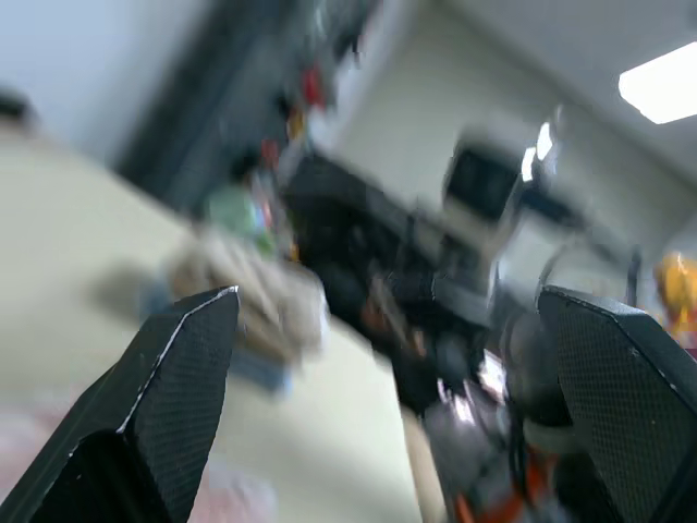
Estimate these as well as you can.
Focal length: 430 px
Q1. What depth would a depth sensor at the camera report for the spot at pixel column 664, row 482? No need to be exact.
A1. About 62 mm.

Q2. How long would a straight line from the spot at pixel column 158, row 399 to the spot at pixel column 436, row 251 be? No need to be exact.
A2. About 191 mm.

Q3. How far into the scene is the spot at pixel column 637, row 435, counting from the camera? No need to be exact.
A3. About 67 mm.

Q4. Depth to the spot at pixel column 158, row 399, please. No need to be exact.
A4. About 63 mm.

